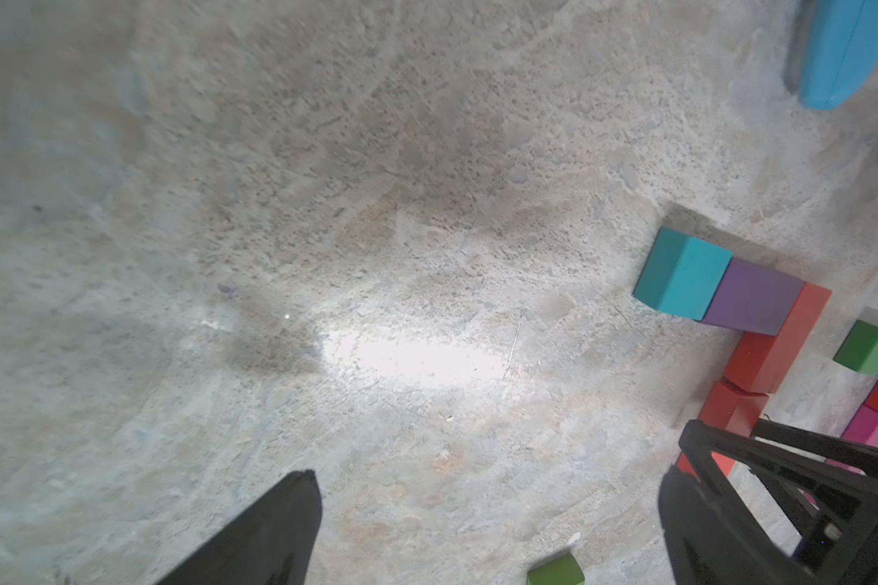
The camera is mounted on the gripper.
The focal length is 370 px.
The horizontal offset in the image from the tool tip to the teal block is 0.07m to the right.
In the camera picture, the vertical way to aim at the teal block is up.
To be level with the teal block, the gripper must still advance 0.07m.
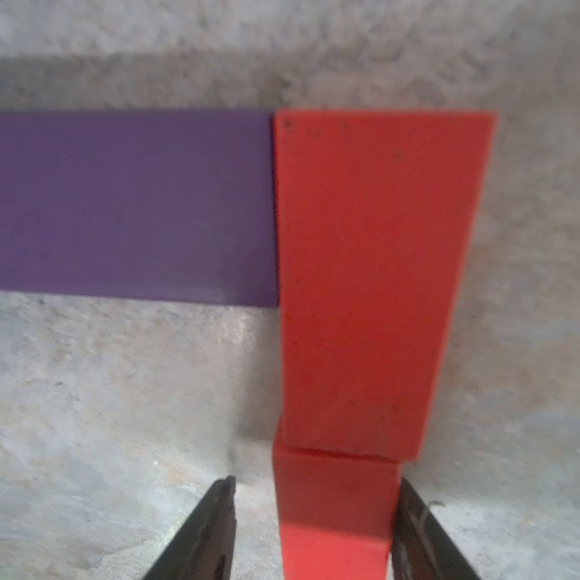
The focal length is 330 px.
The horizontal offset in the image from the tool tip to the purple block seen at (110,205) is 0.03m to the left.
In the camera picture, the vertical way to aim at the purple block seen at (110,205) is up.
